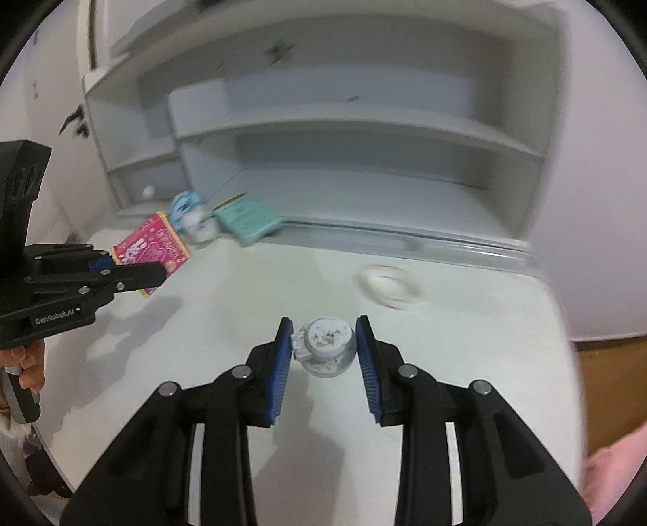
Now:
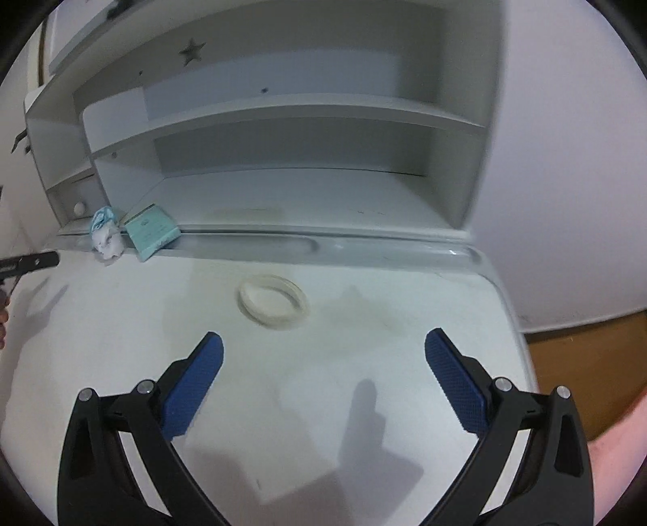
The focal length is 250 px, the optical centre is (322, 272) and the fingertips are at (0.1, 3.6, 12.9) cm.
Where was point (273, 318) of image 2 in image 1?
[395, 301]
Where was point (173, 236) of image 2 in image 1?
[277, 226]
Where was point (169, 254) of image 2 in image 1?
[273, 242]
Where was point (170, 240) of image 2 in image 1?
[274, 229]
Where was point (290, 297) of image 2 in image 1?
[404, 284]
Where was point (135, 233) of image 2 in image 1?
[232, 219]
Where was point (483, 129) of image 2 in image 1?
[542, 157]
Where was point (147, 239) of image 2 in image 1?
[249, 226]
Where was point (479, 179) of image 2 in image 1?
[537, 198]
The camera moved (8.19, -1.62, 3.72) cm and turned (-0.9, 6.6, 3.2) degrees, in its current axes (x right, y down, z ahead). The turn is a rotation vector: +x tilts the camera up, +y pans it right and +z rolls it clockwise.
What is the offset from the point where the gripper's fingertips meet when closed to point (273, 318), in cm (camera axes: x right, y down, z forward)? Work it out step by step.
Match in image 1: (395, 301)
Lens distortion: small
Without the rotation = (395, 301) rotated by (0.9, -6.6, -3.2) degrees = (366, 293)
Disparity in x = 366 - 273 = 93 px
Pixels from centre = 366 - 322 = 44 px
Depth = (focal length * move right - pixels from centre * move ahead) / disparity = (250 * 8.19 - 44 * 3.72) / 93 = (2047.5 - 163.68) / 93 = 1883.82 / 93 = 20.3 cm
Right of the camera ~ -4.1 cm
Down from the camera ~ 3.9 cm
From the fingertips = (right, down, depth) - fingertips = (-4.1, 3.9, 20.3) - (0.1, 3.6, 12.9) = (-4.2, 0.3, 7.4) cm
Between the fingers? no
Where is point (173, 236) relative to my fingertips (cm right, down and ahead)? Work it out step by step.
Match in image 1: (277, 226)
Lens distortion: too large to triangulate
Depth ~ 24.3 cm
Right of the camera ~ -16.9 cm
Down from the camera ~ -4.0 cm
From the fingertips = (right, down, depth) - fingertips = (-16.9, -4.0, 24.3) - (0.1, 3.6, 12.9) = (-17.0, -7.6, 11.4) cm
Between the fingers? no
